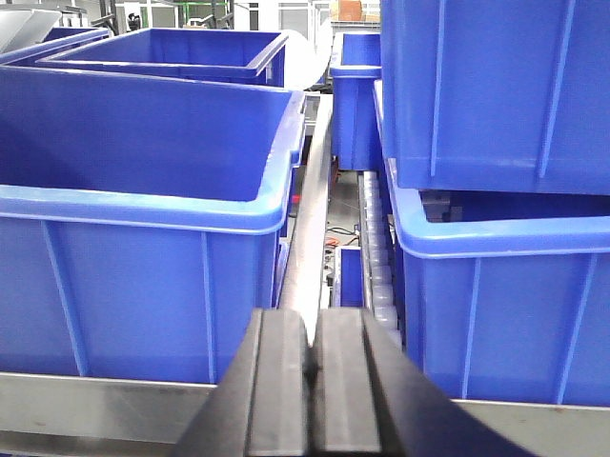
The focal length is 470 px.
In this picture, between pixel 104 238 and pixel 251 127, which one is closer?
pixel 104 238

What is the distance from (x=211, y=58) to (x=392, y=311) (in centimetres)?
74.4

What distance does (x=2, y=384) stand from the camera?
0.34m

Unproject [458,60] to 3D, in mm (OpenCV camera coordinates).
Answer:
(102, -101, 314)

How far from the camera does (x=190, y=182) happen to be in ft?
2.01

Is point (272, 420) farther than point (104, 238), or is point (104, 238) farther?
point (104, 238)

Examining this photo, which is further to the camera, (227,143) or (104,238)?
(227,143)

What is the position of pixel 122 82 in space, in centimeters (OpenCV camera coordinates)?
(-22.2, -16.0, 57.7)

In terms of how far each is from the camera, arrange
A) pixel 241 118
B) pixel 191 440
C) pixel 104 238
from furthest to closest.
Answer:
pixel 241 118 > pixel 104 238 > pixel 191 440

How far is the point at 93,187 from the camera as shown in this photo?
0.62 metres

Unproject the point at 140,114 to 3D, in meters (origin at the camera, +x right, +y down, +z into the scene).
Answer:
(-0.202, -0.122, 0.582)

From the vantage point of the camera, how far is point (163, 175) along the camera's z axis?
607 mm

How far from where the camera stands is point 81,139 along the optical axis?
0.60 meters

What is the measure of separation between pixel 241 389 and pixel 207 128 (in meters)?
0.54

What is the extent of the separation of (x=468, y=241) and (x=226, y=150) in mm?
386

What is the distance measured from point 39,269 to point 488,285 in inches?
11.77

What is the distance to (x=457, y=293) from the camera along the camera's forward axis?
31.7 cm

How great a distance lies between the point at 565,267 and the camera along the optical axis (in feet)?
1.00

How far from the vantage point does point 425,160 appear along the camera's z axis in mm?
348

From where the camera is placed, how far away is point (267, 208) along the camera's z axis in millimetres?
295

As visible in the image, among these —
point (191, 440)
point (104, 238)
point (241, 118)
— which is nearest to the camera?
point (191, 440)

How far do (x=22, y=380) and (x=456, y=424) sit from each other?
0.39 metres

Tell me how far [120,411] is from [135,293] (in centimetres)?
11.9
